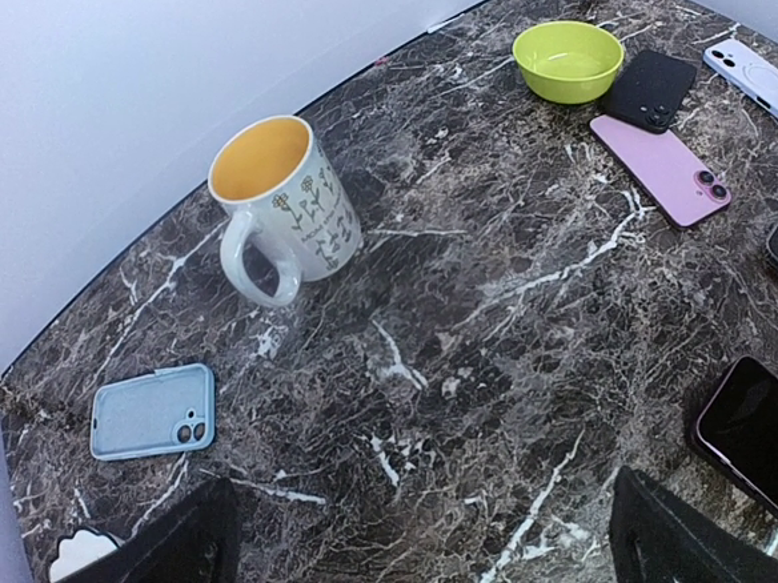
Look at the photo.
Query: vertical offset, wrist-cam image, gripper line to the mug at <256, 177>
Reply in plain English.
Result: For the arm to point straight at the mug, its up/down shift in the gripper's own frame is 9 mm up.
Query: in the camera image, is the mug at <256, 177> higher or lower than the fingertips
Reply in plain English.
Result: The mug at <256, 177> is higher in the camera image.
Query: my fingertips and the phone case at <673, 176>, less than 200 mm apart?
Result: no
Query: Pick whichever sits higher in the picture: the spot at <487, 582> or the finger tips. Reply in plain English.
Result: In the picture, the finger tips appear higher than the spot at <487, 582>.
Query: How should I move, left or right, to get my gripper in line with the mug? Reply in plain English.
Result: To grasp the mug, the jaws have to slide left.
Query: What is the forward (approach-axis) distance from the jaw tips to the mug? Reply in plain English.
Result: Ignoring sideways offset, the mug is ahead of the fingertips along the tool axis by 289 mm.
